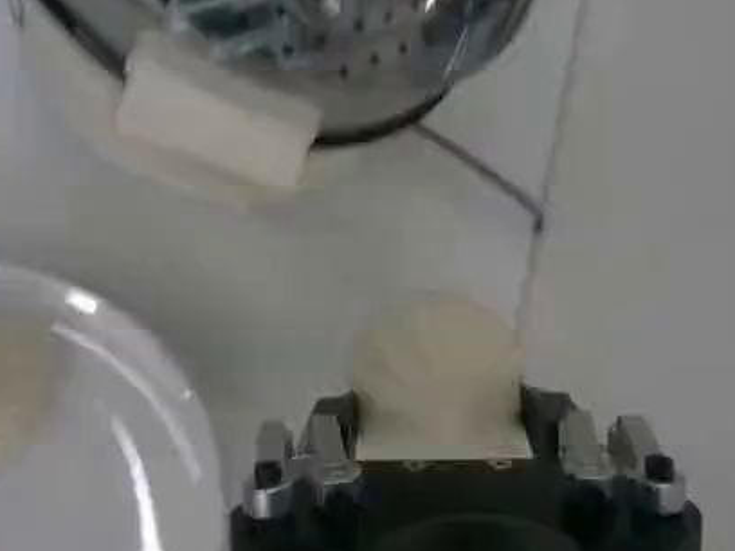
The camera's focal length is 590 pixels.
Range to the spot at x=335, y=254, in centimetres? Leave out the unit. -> 47.9
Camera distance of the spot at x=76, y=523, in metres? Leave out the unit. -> 0.372
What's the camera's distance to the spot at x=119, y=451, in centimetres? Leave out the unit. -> 38.6
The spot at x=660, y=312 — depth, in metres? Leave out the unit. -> 0.593
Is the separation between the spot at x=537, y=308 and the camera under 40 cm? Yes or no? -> No
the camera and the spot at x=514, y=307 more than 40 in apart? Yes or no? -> No
